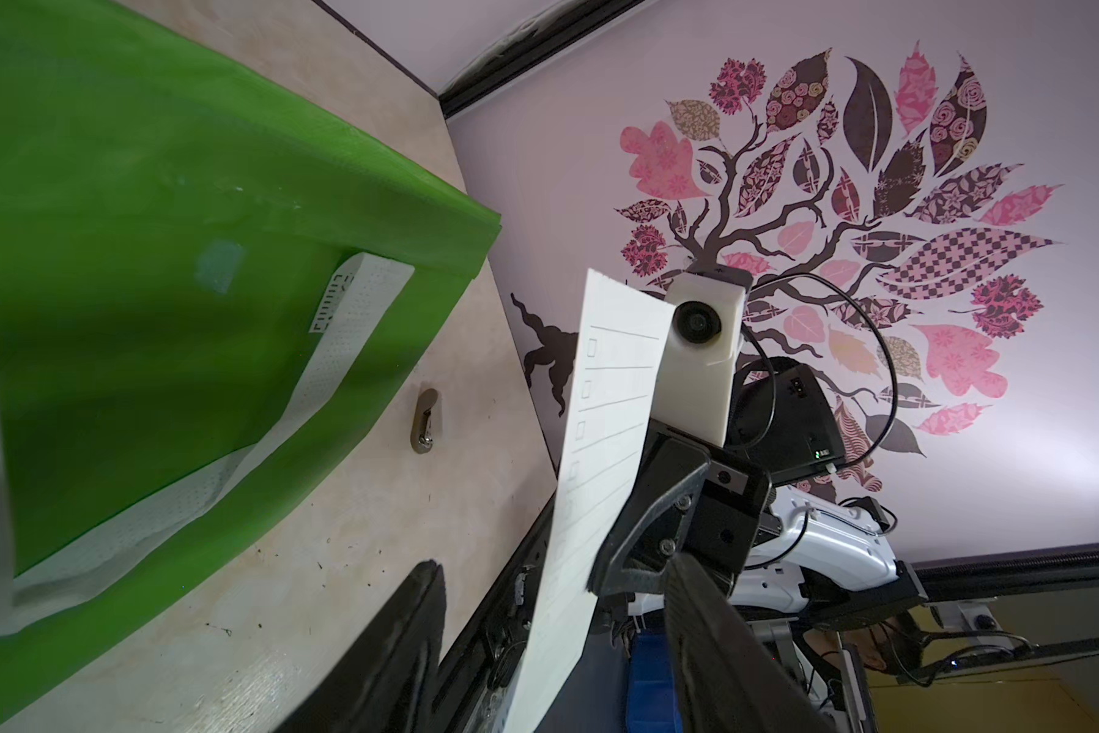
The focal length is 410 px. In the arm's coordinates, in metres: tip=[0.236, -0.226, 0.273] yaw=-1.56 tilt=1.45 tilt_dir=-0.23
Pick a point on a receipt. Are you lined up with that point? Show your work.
Receipt: pixel (601, 445)
Where the gripper would land if lowered straight down: (10, 698)
Error right in the picture ≈ 0.000 m
Error up in the picture ≈ 0.031 m
Picture right, in the arm's axes = (cos(yaw), sin(yaw)) = (cos(-1.56), sin(-1.56)) = (0.011, -1.000)
Picture up, in the arm's axes = (-sin(yaw), cos(yaw)) = (1.000, 0.011)
Move = error right × picture right + error up × picture up = 0.000 × (0.011, -1.000) + 0.031 × (1.000, 0.011) = (0.031, 0.000) m
New position = tip + move = (0.236, -0.226) + (0.031, 0.000) = (0.267, -0.226) m
Length of the move = √(0.031² + 0.000²) = 0.031 m
Lined up (within 0.02 m)? 0.031 ≥ 0.02, so no
